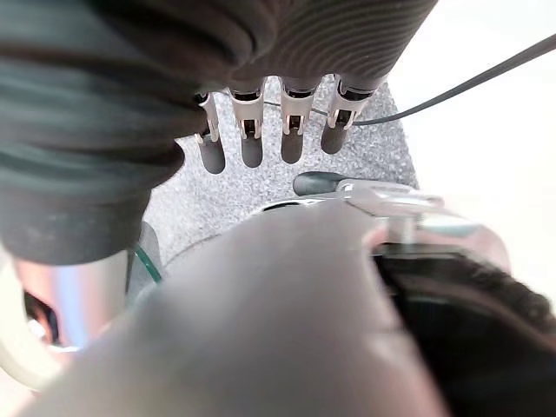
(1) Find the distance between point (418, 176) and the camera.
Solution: That's 0.594 metres.
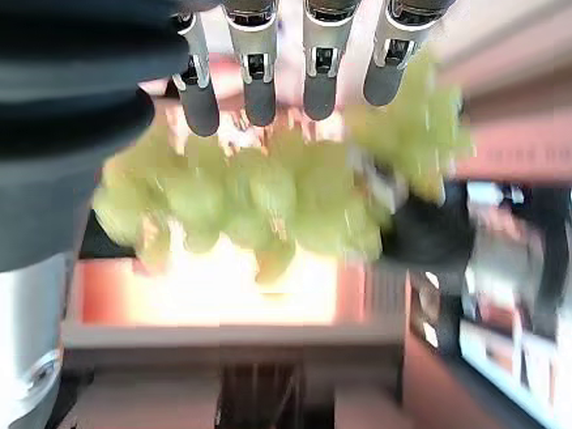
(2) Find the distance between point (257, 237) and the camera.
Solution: That's 0.222 metres.
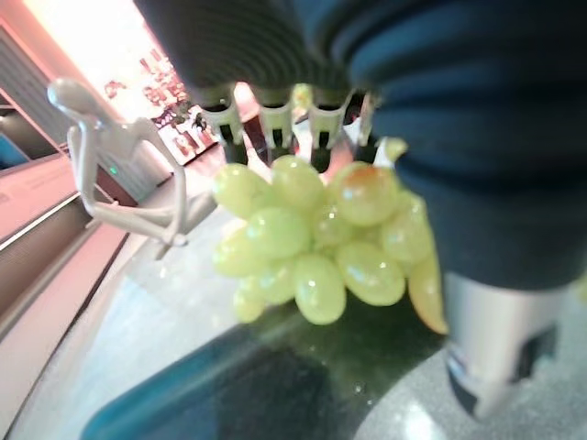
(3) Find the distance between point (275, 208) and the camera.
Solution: That's 0.117 metres.
